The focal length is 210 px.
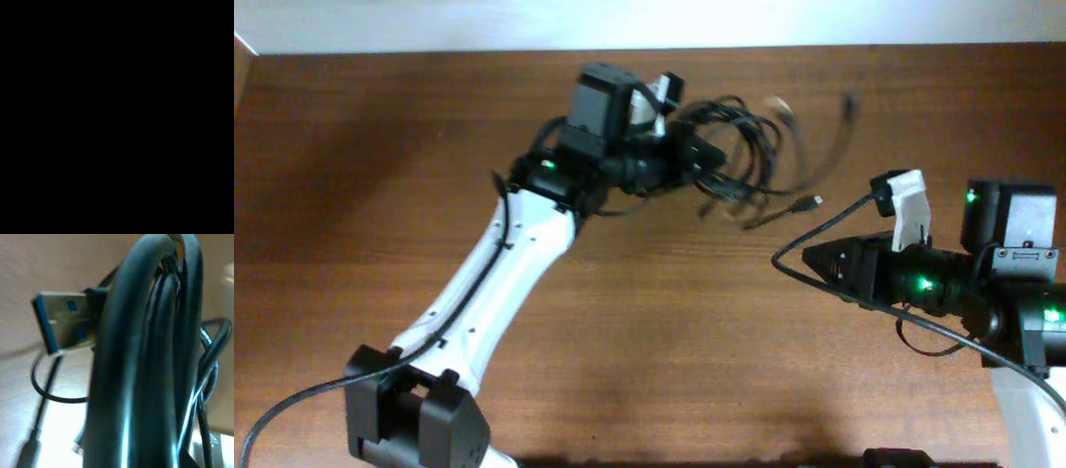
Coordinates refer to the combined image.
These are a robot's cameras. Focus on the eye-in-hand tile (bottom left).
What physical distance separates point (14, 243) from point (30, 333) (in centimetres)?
12.7

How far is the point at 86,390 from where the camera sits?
405 millimetres

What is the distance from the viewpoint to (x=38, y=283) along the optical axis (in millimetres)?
345

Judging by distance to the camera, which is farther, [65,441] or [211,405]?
[211,405]

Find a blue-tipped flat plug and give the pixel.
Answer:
(60, 317)

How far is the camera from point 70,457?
1.235 feet

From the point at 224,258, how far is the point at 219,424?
0.658 m

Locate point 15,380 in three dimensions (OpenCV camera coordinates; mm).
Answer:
(-139, 41, 318)

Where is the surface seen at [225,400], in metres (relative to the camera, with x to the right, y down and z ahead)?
(0.436, 0.202, 0.795)

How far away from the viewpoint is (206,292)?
0.775 meters

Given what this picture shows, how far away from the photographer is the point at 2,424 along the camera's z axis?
0.998 ft

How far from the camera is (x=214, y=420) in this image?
2.773ft

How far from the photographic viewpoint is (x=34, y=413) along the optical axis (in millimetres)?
335

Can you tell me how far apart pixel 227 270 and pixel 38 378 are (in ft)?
2.340

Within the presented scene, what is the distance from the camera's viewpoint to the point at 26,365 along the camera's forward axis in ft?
1.079

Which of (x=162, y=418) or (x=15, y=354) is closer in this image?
(x=162, y=418)

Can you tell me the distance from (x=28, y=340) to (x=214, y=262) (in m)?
0.708
